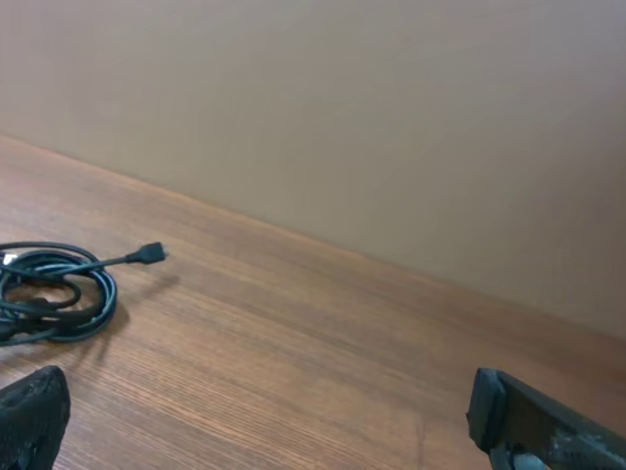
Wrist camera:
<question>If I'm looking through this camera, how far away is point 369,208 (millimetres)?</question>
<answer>Approximately 619 mm.</answer>
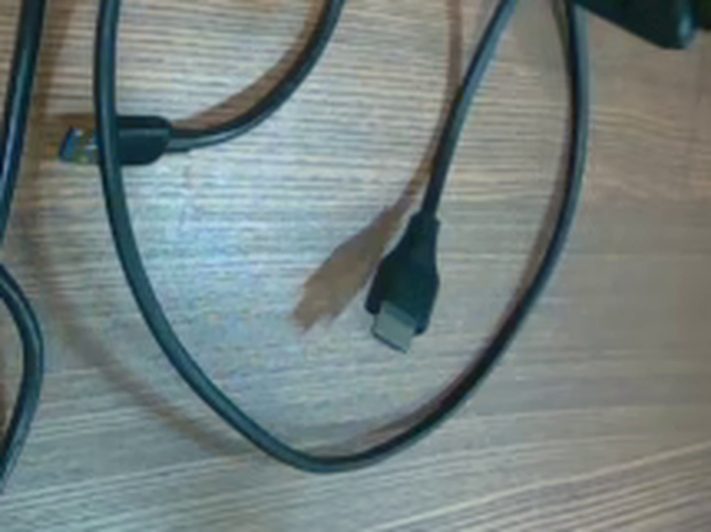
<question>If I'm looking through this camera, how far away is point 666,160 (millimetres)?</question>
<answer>Approximately 508 mm.</answer>
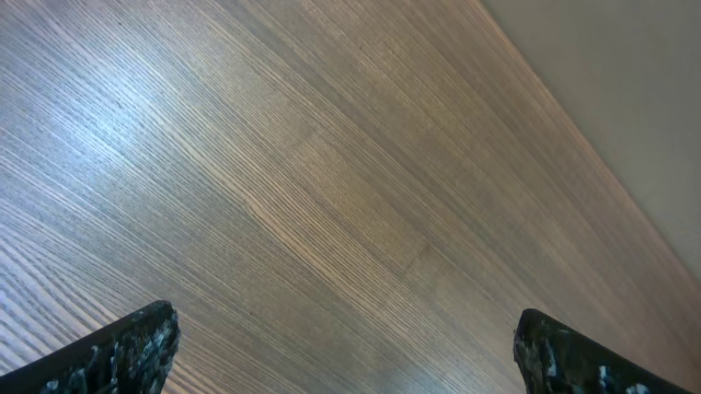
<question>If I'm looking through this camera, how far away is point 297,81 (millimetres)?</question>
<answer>Approximately 340 mm.</answer>
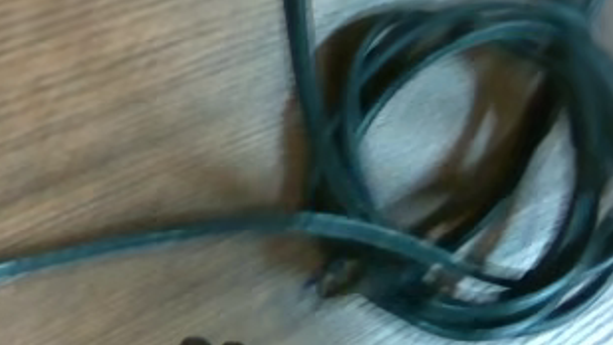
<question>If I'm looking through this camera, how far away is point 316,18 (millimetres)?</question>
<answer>Approximately 180 mm.</answer>
